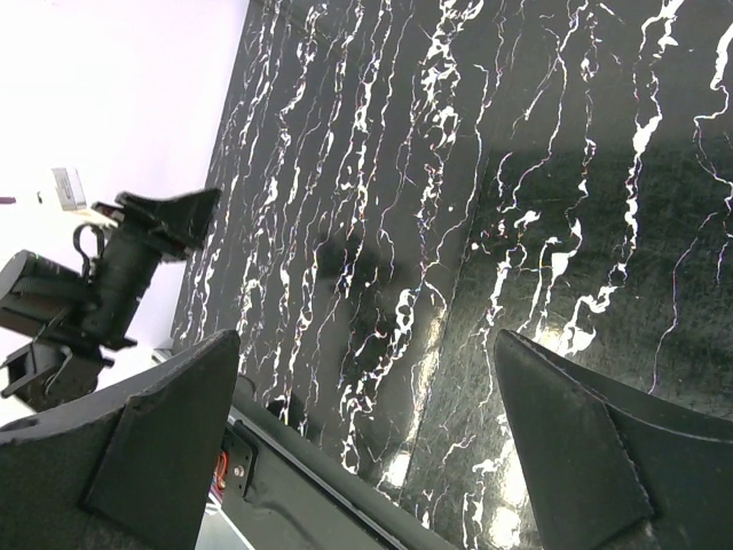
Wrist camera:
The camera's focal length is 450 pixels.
viewer distance to point (643, 59): 333 mm
viewer distance to point (668, 88): 318 mm
point (435, 135) z-depth: 462 mm
